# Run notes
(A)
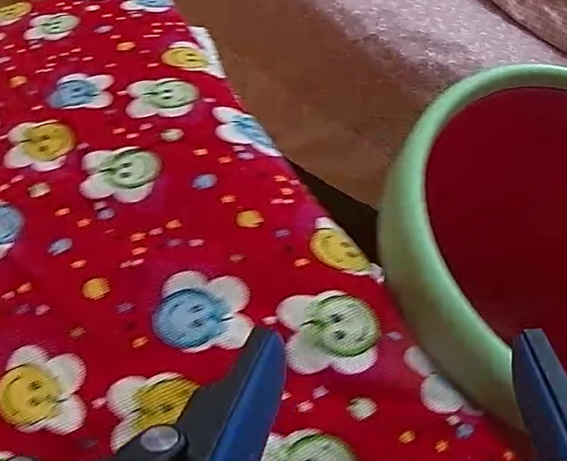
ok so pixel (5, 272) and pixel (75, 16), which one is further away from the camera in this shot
Pixel (75, 16).
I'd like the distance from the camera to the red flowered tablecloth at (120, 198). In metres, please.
0.232 meters.
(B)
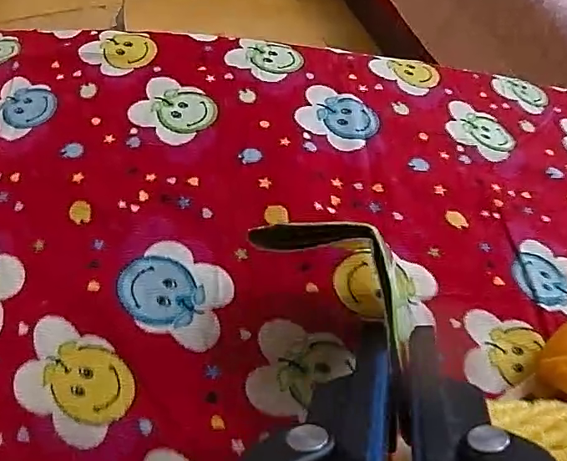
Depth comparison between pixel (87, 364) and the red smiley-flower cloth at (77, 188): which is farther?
The red smiley-flower cloth at (77, 188).
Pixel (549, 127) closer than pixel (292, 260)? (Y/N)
N.
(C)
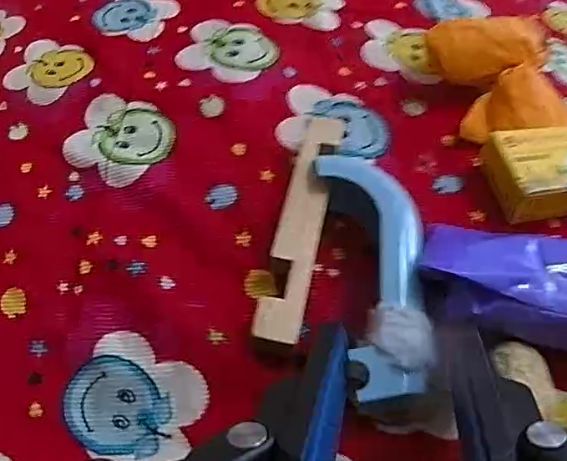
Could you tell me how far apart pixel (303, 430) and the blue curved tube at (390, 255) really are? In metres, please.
0.057 meters.
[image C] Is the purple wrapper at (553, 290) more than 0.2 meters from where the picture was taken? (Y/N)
N.
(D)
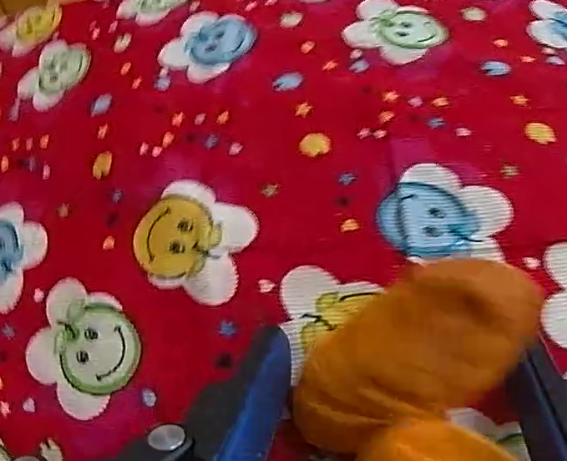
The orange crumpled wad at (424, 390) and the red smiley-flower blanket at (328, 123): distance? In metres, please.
0.095 meters.
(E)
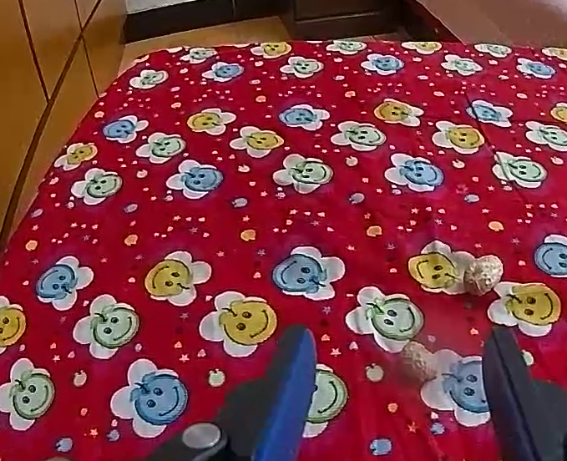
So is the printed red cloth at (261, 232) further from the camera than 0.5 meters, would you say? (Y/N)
N.
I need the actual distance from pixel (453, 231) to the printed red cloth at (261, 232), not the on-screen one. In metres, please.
0.111 meters.
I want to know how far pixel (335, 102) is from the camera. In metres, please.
0.400 meters.
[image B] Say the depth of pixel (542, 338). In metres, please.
0.171 meters.
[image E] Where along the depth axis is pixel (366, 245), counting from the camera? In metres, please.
0.282 meters.
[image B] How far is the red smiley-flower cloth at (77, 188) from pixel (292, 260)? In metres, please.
0.087 meters.
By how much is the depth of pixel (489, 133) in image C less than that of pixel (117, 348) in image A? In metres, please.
0.036 meters.
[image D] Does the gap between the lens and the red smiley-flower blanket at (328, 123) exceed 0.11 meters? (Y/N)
Y.
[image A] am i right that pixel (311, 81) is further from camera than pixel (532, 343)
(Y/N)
Y.
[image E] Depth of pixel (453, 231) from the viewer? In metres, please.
0.282 meters.
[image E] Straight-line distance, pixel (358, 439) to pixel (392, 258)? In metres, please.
0.108 meters.
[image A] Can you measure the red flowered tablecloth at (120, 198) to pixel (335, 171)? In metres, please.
0.540 meters.
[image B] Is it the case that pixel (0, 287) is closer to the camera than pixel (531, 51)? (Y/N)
Y.
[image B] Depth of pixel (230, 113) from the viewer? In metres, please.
0.218 meters.
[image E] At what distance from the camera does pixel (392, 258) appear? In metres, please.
0.275 meters.
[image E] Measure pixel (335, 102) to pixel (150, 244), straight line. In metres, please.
0.191 meters.
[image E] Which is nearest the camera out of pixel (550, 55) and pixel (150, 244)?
Pixel (150, 244).
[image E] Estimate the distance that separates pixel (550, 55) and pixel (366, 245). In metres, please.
0.328 meters.
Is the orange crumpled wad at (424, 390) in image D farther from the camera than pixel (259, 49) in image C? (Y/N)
N.
